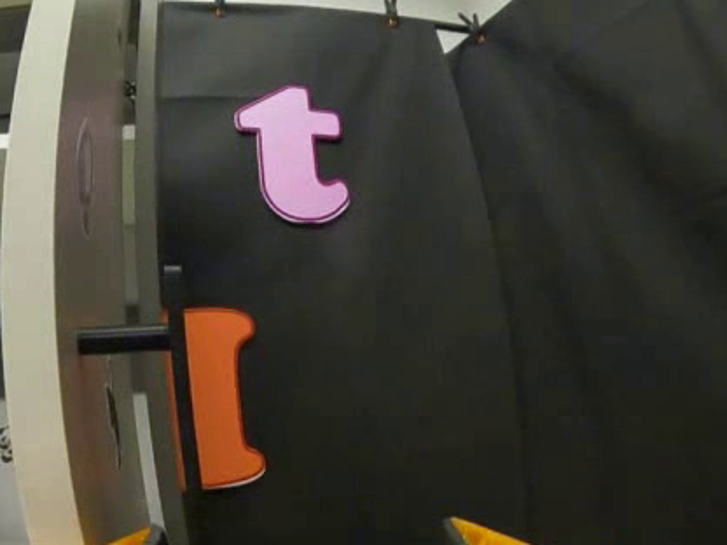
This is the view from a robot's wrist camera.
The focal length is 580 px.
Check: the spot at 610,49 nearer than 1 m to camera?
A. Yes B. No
A. Yes
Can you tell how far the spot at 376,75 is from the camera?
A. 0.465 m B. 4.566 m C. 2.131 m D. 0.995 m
D. 0.995 m
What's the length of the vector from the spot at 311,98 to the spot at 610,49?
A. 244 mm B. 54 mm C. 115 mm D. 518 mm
D. 518 mm
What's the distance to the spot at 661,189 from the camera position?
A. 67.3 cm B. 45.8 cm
A. 67.3 cm
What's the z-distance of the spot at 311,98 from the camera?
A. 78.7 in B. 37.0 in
B. 37.0 in
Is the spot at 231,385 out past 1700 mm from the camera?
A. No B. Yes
A. No
